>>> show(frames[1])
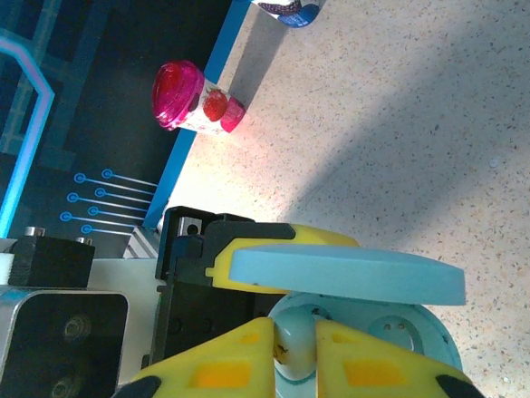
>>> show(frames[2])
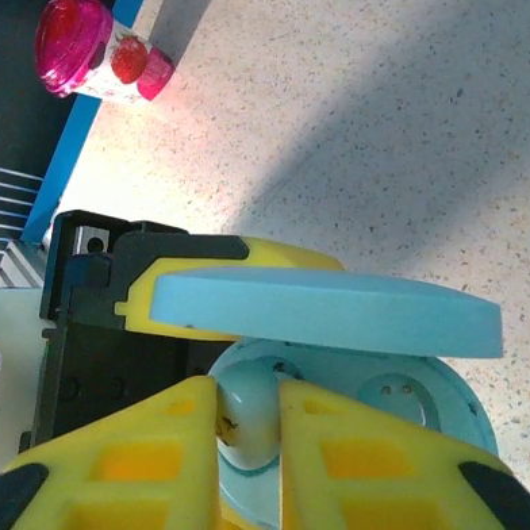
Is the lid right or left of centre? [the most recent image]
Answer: left
